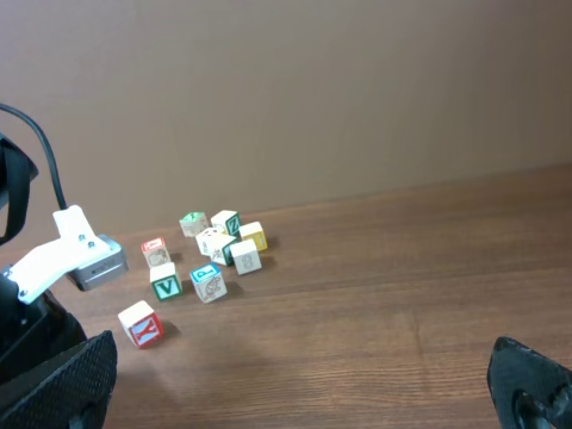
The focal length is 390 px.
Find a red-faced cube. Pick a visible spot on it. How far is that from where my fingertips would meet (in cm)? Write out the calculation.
Where the fingertips would meet: at (301, 355), depth ≈ 9.5 cm
Red-faced cube: at (137, 317), depth ≈ 38.3 cm
Ahead = object depth − fingertip depth = 38.3 − 9.5 = 28.8 cm
Right of the fingertips ≈ -16.4 cm
Down from the fingertips ≈ 6.9 cm
Total distance = √(ahead² + right² + down²) = √(28.8² + (-16.4)² + 6.9²) = 33.9 cm
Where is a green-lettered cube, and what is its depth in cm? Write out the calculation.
Location: (165, 278)
Edge pixels: (160, 266), (171, 297)
Apparent size = √((171 − 160)² + (297 − 266)²) = 33 px
Real size ≈ 4.0 cm
Distance from the camera = focal length × real size / apparent size = 390 × 4.0 / 33 = 47.3 cm
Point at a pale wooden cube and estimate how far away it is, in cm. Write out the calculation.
Location: (206, 279)
Edge pixels: (202, 266), (215, 298)
Apparent size = √((215 − 202)² + (298 − 266)²) = 35 px
Real size ≈ 3.9 cm
Distance from the camera = focal length × real size / apparent size = 390 × 3.9 / 35 = 43.5 cm
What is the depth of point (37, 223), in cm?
68.5
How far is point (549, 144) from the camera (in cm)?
58.7
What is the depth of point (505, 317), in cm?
33.6
